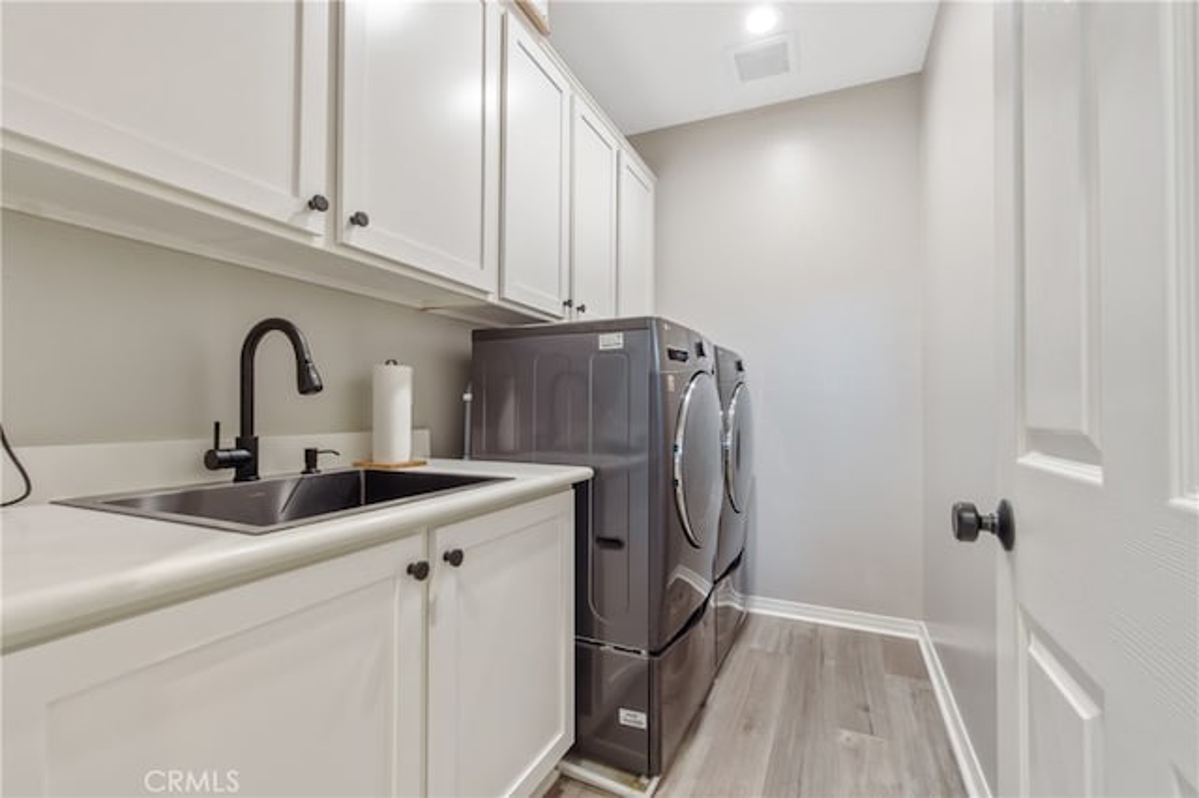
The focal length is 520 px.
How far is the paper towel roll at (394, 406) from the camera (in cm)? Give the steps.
Edges: (390, 359), (390, 465)
Real span ≈ 31.0 cm
Apparent span = 465 − 359 = 106 px
Depth = focal length × real span / apparent span = 520 × 31.0 / 106 = 152.1 cm
